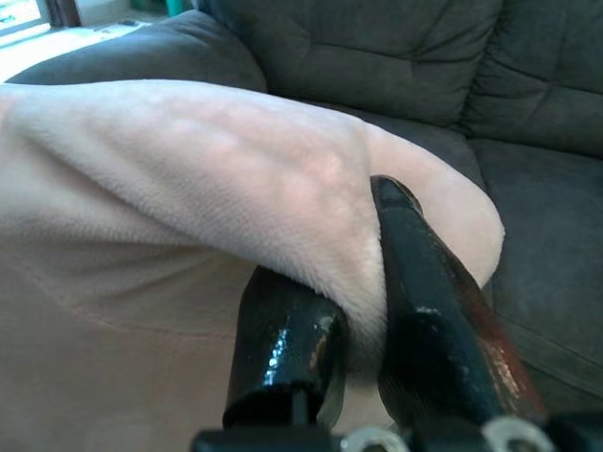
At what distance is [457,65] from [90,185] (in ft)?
3.044

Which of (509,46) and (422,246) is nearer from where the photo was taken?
(422,246)

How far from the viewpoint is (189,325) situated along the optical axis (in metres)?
0.097

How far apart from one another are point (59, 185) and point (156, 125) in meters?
0.027

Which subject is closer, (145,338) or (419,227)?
(419,227)

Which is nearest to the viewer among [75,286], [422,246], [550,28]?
[422,246]

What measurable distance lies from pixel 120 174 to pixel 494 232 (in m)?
0.092

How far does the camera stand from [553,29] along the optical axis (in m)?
0.787

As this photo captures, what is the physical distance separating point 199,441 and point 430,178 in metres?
0.083

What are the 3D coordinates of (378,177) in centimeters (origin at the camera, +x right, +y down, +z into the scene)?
(1.8, -1.1, 8.7)

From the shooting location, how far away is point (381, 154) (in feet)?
0.307

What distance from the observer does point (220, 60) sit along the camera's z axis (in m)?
0.757

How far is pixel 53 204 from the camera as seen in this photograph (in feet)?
0.254

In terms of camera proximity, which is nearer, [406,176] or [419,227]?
[419,227]

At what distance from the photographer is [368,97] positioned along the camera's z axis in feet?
2.846

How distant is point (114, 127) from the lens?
0.072 m

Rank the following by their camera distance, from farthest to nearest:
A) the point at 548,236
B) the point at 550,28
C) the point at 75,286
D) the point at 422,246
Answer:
the point at 550,28 > the point at 548,236 > the point at 75,286 > the point at 422,246

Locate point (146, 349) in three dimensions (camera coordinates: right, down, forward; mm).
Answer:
(-41, 33, 102)

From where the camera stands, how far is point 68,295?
0.095 metres

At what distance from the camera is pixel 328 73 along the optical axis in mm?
857

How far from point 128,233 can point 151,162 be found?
0.050 feet

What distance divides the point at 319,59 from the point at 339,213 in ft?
2.868

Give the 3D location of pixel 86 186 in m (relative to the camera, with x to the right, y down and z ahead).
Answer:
(-0.043, -0.008, 0.075)
